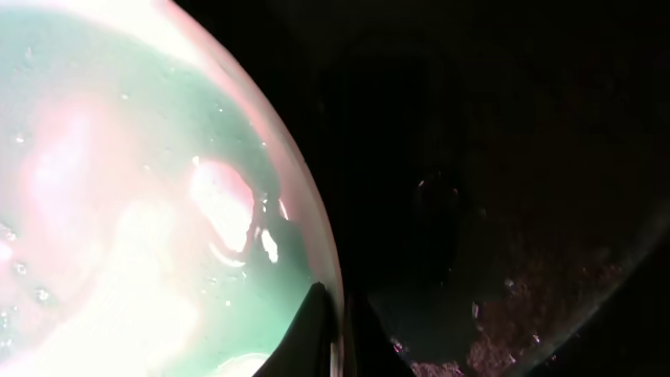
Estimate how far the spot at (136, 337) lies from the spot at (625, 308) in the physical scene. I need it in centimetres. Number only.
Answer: 14.8
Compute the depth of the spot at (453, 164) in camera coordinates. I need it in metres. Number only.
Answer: 0.089
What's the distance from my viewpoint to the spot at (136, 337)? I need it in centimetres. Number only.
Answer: 11.3
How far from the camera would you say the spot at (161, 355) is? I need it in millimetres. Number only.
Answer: 113
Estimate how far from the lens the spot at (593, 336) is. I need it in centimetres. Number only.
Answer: 9.5
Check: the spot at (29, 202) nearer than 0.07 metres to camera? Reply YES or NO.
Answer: NO.
